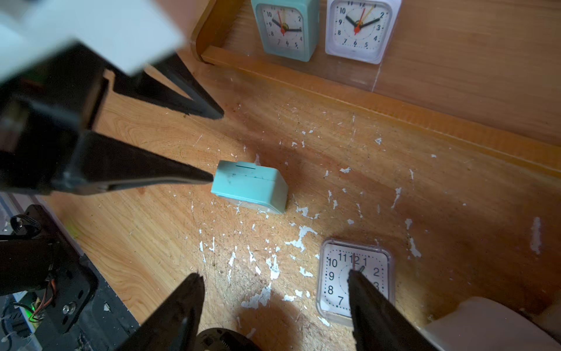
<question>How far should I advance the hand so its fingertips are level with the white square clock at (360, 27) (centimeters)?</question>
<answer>15.9</answer>
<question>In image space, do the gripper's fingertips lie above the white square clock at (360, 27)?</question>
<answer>no</answer>
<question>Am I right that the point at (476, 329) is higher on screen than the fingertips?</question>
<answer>no</answer>
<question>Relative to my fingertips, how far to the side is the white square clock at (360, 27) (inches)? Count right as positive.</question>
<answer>3.1</answer>
